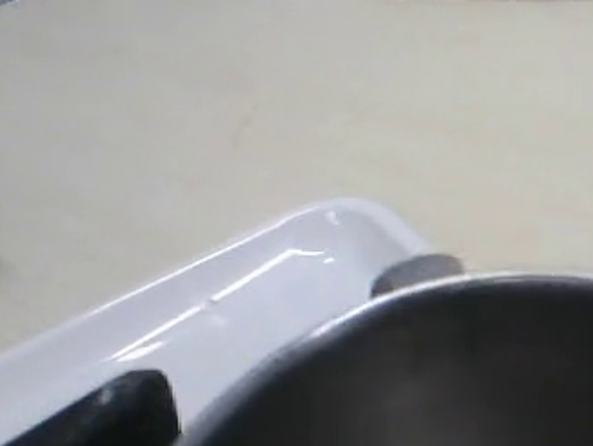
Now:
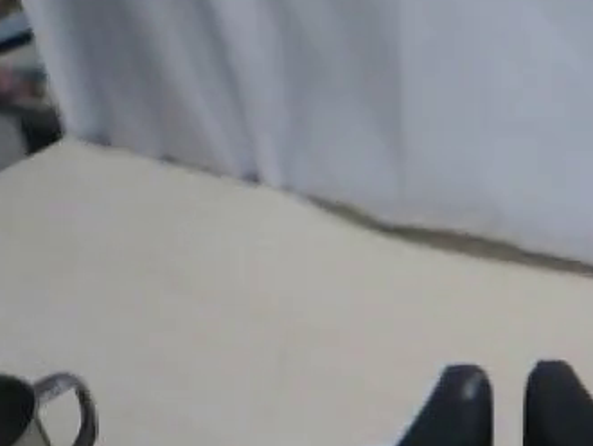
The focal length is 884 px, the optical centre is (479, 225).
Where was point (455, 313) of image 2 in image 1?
[481, 56]
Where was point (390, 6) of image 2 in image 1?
out of view
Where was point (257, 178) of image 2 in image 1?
out of view
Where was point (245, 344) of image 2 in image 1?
[202, 116]
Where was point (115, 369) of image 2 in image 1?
[43, 155]
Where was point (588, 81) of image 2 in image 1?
out of view
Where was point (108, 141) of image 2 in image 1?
out of view
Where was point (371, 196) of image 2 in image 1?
out of view
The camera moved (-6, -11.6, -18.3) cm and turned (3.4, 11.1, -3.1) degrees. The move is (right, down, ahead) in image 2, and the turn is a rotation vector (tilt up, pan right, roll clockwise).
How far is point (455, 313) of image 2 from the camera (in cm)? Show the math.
Same point in image 1: (481, 56)
Lens distortion: small
With the camera's turn undone = (481, 56) rotated by (-3.4, -11.1, 3.1) degrees = (316, 103)
Disparity in y = 103 - 313 = -210 px
Pixels from centre = 103 - 225 = -122 px
Depth = (focal length * move down - pixels from centre * move ahead) / disparity = (884 * (-11.6) - (-122) * (-18.3)) / (-210) = (-10254.4 - 2232.6) / (-210) = -12487 / (-210) = 59.5 cm
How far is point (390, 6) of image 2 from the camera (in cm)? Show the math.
Same point in image 1: out of view, so can't triangulate
Estimated depth ~ 59.5 cm
